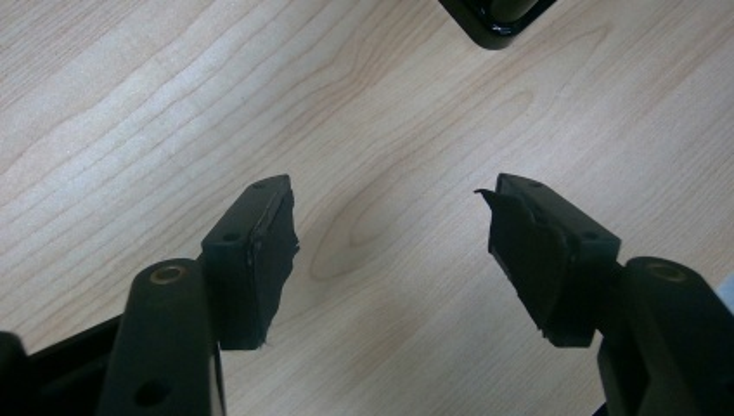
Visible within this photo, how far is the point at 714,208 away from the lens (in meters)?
0.176

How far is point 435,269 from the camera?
0.538 feet

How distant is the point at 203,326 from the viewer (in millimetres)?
61

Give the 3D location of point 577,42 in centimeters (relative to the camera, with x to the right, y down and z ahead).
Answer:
(9.7, -7.6, 17.2)

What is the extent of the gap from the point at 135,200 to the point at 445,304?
5.40 inches

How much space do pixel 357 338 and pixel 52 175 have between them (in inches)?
5.55

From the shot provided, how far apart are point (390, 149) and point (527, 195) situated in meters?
0.080

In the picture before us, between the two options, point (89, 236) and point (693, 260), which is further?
point (693, 260)

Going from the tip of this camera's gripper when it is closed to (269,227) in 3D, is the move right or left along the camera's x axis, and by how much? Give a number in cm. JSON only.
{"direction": "left", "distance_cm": 2.7}

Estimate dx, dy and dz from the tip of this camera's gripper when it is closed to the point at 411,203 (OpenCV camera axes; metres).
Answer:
(0.014, 0.003, 0.056)

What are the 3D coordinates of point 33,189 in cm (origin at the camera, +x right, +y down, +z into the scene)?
(-13.4, -0.7, 14.9)

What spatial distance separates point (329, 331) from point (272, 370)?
0.093ft

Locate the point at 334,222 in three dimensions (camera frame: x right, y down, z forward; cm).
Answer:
(-1.4, 0.6, 16.0)

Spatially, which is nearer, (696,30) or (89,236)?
(89,236)

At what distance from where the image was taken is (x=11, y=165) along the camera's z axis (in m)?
0.149

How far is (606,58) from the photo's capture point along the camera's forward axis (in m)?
0.173

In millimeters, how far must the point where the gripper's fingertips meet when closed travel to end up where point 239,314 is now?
51

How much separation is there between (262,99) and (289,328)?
0.318 feet

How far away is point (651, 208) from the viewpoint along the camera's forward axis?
6.83 inches

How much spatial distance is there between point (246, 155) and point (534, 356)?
0.503 ft

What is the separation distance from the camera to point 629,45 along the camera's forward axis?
17.4cm

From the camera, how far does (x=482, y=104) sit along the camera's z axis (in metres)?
0.167

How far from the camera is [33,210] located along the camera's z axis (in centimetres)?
14.9

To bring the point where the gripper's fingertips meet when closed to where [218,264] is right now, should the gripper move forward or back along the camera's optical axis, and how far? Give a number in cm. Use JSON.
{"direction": "back", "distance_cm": 3.2}
